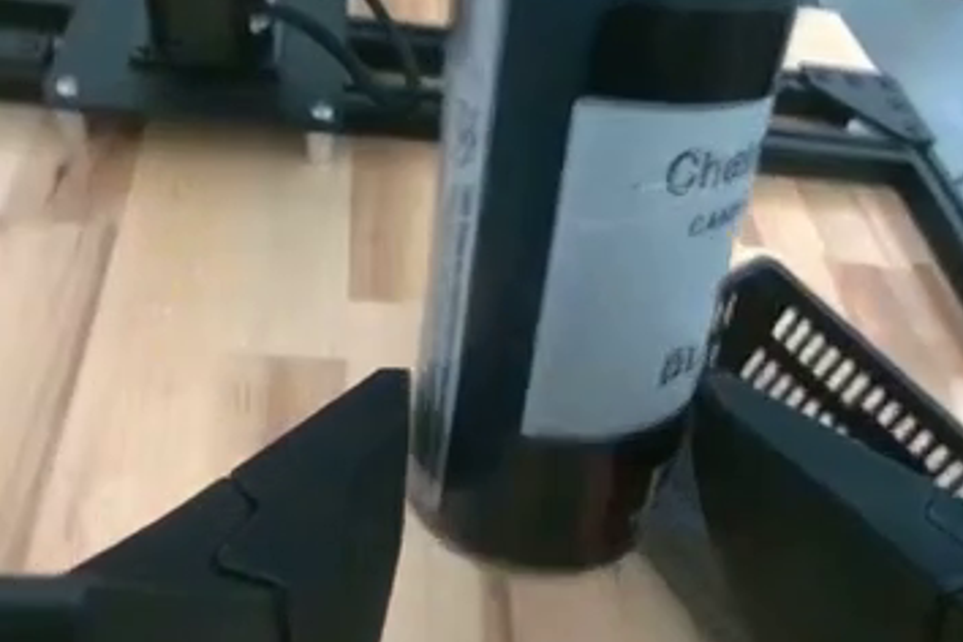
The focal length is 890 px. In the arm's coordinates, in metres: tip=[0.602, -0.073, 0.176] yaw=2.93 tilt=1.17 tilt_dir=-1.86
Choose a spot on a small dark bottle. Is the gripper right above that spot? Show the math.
Small dark bottle: pixel (561, 248)
Spot straight below the gripper: (572, 403)
Error right in the image ≈ -0.010 m
Error up in the image ≈ -0.007 m (as if seen from straight overhead; perspective puts the point's pixel above the landing spot)
Image right, in the arm's axes = (cos(yaw), sin(yaw)) = (cos(2.93), sin(2.93)) = (-0.978, 0.210)
Image up, in the arm's axes = (-sin(yaw), cos(yaw)) = (-0.210, -0.978)
Move = error right * image right + error up * image up = -0.010 * (-0.978, 0.210) + (-0.007) * (-0.210, -0.978) = (0.011, 0.005) m
Target = tip + move = (0.602, -0.073) + (0.011, 0.005) = (0.613, -0.068) m
Distance to move = sqrt(0.011^2 + 0.005^2) = 0.012 m
Lined up (within 0.02 m)? 0.012 < 0.02, so yes
